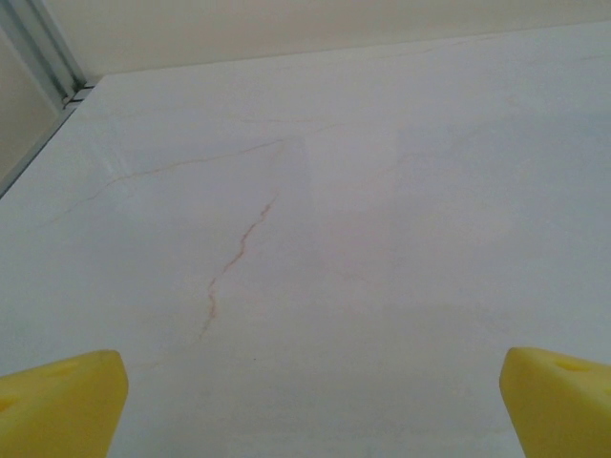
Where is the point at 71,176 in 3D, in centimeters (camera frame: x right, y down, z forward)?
(-19.1, -4.2, 30.3)

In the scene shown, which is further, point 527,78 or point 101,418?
point 527,78

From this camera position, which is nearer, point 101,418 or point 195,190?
point 101,418

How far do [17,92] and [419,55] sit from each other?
42.1 cm

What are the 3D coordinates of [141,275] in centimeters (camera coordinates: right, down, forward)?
(-9.7, 2.8, 22.0)

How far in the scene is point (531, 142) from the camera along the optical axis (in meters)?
0.26

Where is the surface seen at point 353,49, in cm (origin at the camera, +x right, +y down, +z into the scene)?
(5.1, -19.3, 40.2)

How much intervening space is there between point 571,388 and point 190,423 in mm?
145

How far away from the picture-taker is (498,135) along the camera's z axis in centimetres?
26.9

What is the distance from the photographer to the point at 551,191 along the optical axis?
226 millimetres

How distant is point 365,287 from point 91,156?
265mm

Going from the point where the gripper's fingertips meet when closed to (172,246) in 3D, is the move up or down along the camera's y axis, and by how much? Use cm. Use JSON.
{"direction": "up", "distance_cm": 2.4}

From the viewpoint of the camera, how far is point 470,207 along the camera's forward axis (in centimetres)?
22.5

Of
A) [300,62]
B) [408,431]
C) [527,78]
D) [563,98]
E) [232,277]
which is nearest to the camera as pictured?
[408,431]

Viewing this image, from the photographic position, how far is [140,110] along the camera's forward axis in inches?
14.40

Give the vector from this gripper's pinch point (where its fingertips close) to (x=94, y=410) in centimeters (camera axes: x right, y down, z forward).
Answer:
(-4.8, 0.6, -1.1)

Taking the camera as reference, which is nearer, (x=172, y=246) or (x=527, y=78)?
(x=172, y=246)

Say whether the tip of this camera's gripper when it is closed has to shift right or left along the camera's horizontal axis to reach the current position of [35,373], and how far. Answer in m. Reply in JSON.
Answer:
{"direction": "left", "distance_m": 0.059}

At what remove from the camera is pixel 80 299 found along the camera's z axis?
0.701 ft

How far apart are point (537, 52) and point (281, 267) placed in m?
0.33

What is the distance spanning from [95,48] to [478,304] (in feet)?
1.59

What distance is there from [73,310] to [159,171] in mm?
125

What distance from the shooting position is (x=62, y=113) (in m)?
0.43

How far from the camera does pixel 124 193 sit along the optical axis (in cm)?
27.8

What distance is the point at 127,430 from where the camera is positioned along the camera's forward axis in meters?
0.16

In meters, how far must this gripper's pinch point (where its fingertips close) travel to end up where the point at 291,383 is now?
0.08

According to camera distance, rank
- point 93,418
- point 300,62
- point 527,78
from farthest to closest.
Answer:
point 300,62, point 527,78, point 93,418
